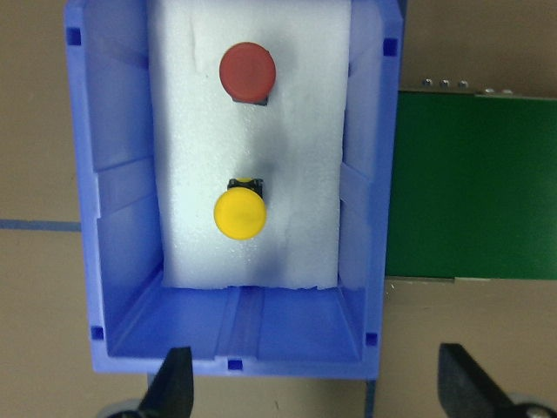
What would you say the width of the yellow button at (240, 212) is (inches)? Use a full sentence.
The real-world width of the yellow button at (240, 212) is close to 1.5 in.
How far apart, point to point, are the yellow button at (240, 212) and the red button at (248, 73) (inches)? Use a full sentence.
Between the yellow button at (240, 212) and the red button at (248, 73), the distance is 3.8 in.
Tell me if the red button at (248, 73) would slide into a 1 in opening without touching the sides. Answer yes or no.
No.
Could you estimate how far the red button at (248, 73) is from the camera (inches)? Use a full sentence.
The camera is separated from the red button at (248, 73) by 10.8 in.
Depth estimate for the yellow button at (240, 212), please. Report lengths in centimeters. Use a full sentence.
The depth of the yellow button at (240, 212) is 29.2 cm.
